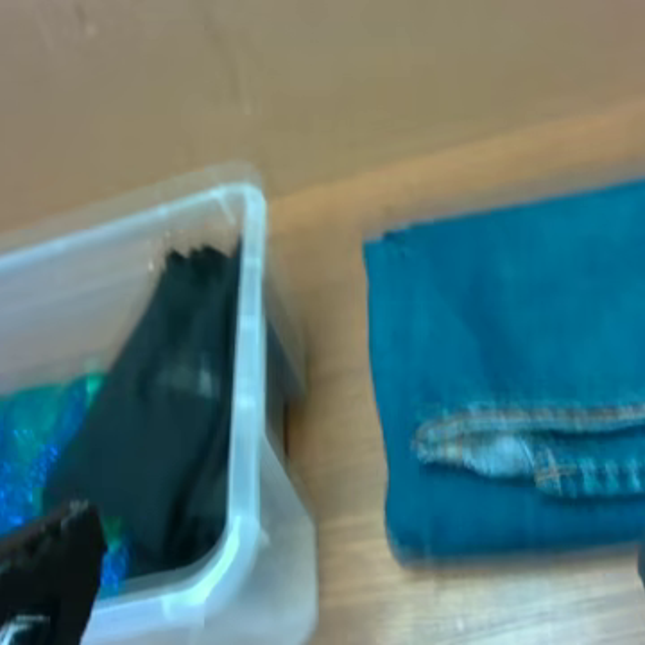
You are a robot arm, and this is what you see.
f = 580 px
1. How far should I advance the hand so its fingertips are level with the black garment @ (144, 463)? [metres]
0.191 meters.
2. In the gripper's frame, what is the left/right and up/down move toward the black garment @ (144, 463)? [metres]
Left: 0.129 meters / down: 0.138 meters.
